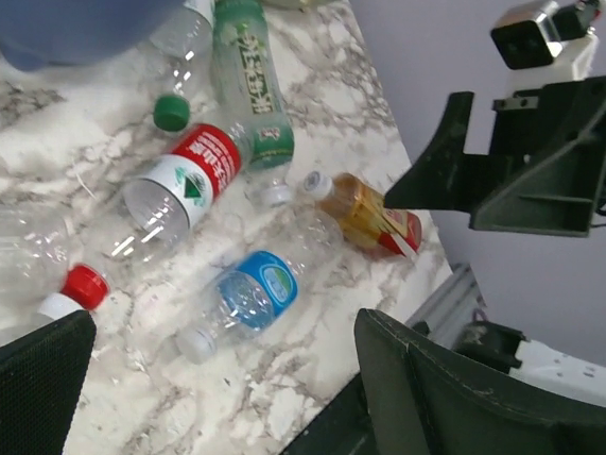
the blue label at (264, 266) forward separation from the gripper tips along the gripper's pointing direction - 18.2 cm
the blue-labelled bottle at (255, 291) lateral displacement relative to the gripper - 1.7 cm right
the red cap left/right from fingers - 10.0 cm left
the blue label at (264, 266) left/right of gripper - Right
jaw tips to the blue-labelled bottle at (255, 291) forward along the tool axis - 15.7 cm
